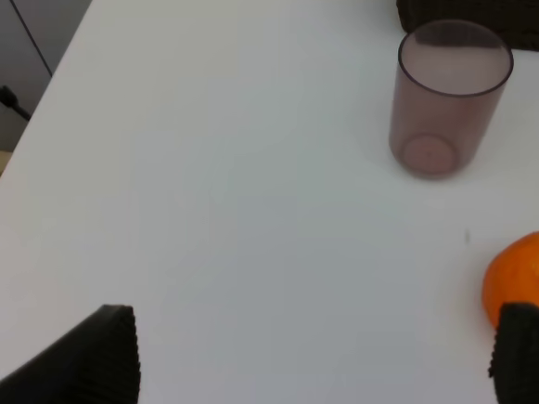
the cup len (m) ... 0.11
width across the cup (m) ... 0.07
